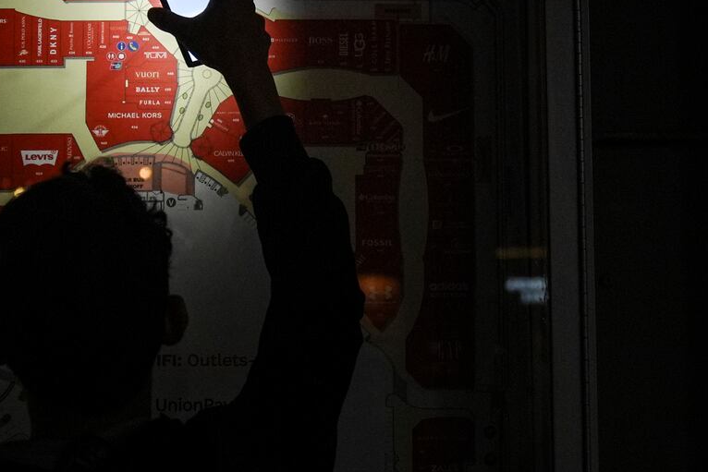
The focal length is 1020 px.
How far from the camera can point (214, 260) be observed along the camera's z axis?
1.80m

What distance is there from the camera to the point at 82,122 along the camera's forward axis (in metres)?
1.77

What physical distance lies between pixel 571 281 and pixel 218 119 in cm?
67

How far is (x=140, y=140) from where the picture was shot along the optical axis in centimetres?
179

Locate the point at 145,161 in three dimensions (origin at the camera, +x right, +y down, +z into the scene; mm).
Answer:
(-372, -134, 1789)

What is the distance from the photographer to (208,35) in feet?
5.24

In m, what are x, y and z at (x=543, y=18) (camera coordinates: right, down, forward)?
(0.32, -0.37, 1.76)

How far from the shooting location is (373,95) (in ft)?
5.96

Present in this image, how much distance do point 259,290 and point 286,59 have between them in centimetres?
41

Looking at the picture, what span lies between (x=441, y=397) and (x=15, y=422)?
0.75m

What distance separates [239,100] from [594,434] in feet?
2.61

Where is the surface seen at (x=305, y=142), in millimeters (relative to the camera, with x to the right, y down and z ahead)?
(-87, -165, 1792)

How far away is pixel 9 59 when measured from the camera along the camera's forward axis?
5.81 feet

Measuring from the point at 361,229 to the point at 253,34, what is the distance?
0.42m

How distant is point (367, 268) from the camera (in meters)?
1.80

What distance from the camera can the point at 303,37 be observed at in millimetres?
1818

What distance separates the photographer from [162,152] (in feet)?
5.88

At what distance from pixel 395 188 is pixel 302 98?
9.0 inches
